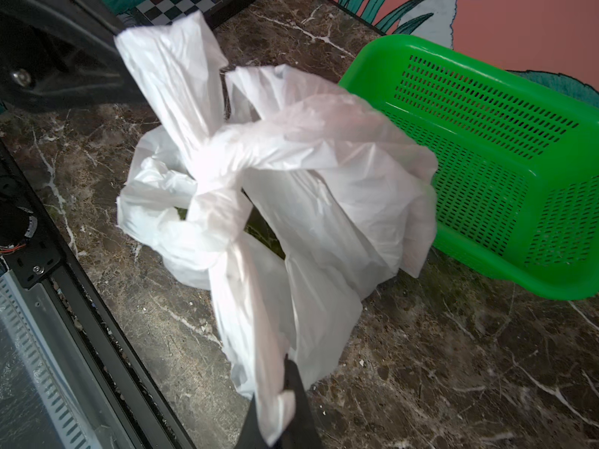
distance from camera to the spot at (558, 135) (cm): 40.4
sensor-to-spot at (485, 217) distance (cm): 42.8
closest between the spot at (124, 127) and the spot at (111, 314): spot at (111, 314)
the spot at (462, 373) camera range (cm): 35.8
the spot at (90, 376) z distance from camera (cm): 32.5
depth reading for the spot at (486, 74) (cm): 39.0
